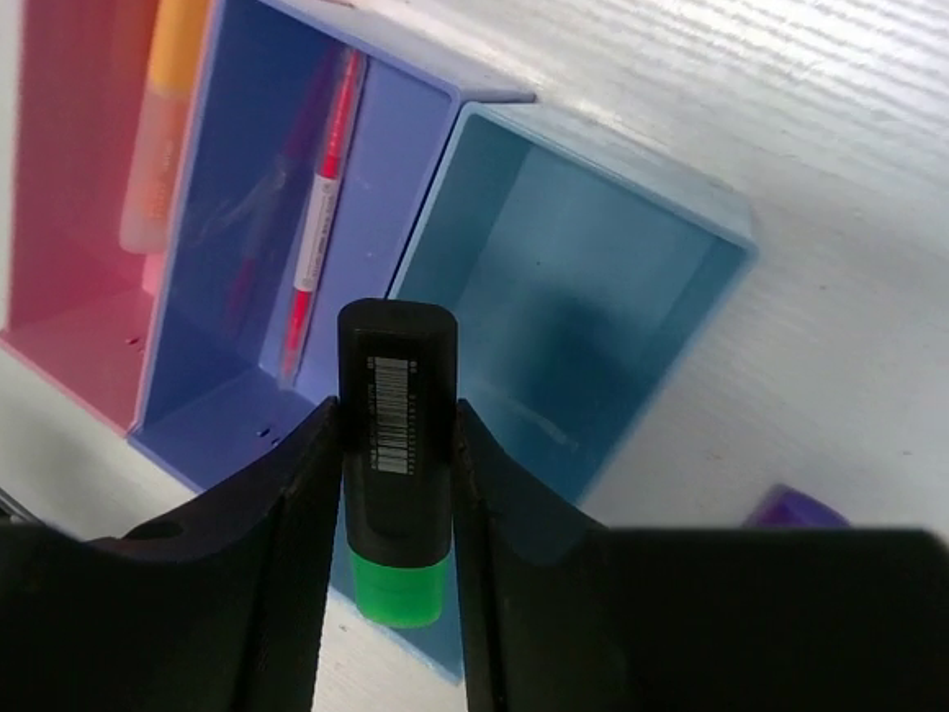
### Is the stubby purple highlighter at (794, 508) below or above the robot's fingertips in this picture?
below

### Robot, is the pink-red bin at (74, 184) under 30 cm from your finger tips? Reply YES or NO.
YES

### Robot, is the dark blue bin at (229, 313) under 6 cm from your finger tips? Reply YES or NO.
NO

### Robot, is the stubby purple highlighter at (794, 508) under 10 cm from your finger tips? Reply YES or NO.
NO

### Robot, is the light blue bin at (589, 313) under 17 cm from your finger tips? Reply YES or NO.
YES

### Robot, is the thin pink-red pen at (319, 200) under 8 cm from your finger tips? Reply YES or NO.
NO

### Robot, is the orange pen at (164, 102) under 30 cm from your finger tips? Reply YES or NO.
YES

